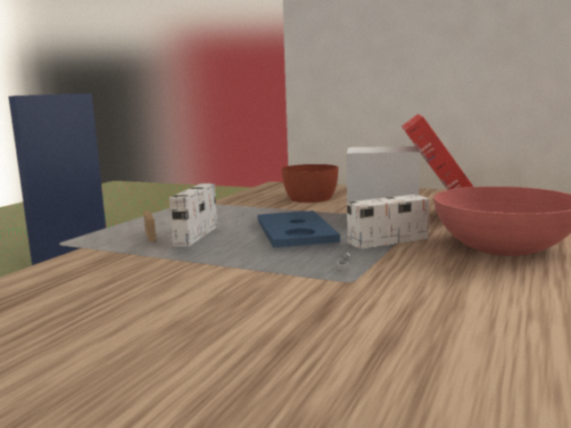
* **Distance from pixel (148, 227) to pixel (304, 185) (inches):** 12.2
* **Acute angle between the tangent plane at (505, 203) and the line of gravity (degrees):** 25
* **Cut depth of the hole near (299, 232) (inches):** 0.3
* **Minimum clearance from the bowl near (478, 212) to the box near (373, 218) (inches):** 0.4
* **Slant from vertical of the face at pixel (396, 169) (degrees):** 0
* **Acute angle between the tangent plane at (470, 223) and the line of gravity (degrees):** 20
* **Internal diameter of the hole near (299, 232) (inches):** 1.6
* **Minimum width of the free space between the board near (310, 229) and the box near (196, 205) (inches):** 2.5
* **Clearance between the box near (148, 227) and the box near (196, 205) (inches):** 1.4
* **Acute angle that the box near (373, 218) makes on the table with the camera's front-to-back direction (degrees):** 69
